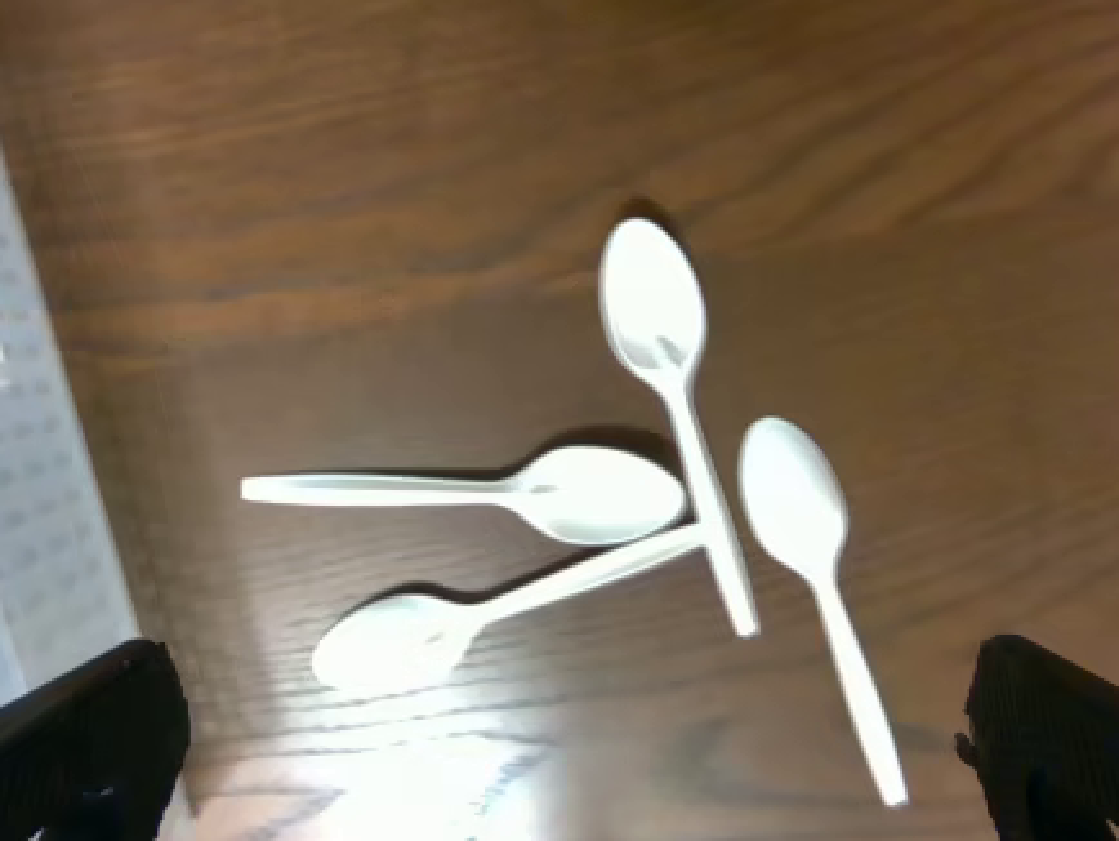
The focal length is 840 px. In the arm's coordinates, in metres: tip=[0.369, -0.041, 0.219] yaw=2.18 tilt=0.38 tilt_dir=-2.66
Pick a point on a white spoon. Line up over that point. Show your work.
White spoon: pixel (594, 494)
Spot straight below the gripper: (532, 457)
Error right in the picture ≈ 0.024 m
Error up in the picture ≈ -0.014 m
Picture right, in the arm's axes = (cos(yaw), sin(yaw)) = (cos(2.18), sin(2.18)) = (-0.572, 0.820)
Picture up, in the arm's axes = (-sin(yaw), cos(yaw)) = (-0.820, -0.572)
Move = error right × picture right + error up × picture up = 0.024 × (-0.572, 0.820) + (-0.014) × (-0.820, -0.572) = (-0.002, 0.028) m
New position = tip + move = (0.369, -0.041) + (-0.002, 0.028) = (0.367, -0.013) m
Length of the move = √((-0.002)² + 0.028²) = 0.028 m
Already lined up (within 0.02 m)? 0.028 ≥ 0.02, so no
